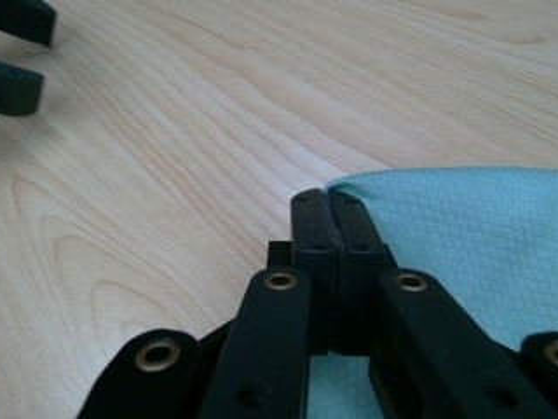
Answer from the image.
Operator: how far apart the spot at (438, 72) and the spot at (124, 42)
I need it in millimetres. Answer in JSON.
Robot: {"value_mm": 176}
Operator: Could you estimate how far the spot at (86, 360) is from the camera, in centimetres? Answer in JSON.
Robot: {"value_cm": 13.2}
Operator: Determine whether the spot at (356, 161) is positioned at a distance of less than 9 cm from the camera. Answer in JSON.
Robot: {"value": false}
